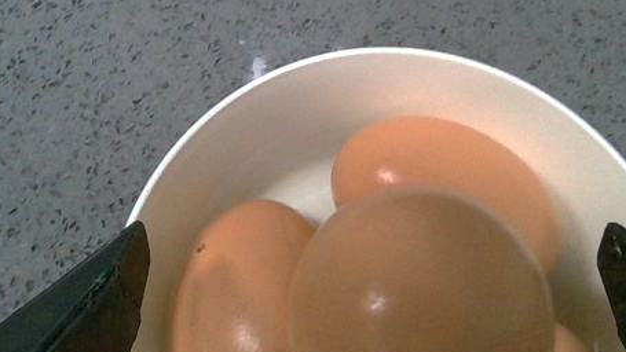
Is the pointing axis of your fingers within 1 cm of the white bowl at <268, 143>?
nope
